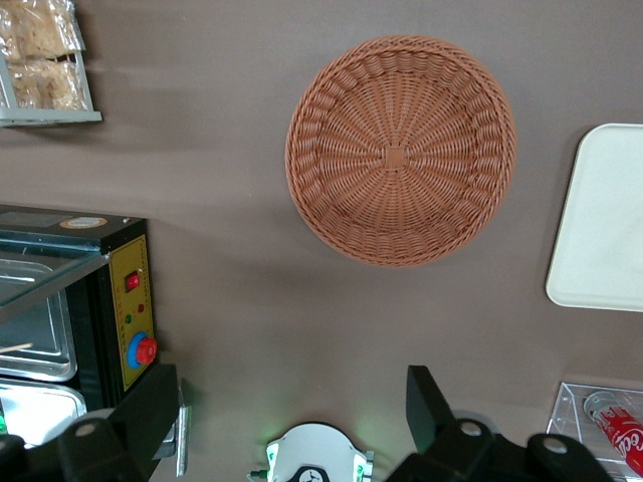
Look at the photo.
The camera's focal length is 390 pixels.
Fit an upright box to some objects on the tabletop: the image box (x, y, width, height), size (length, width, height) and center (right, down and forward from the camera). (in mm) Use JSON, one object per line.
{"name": "round wicker basket", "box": [286, 36, 229, 231], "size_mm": [285, 282, 59], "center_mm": [100, -112, 529]}

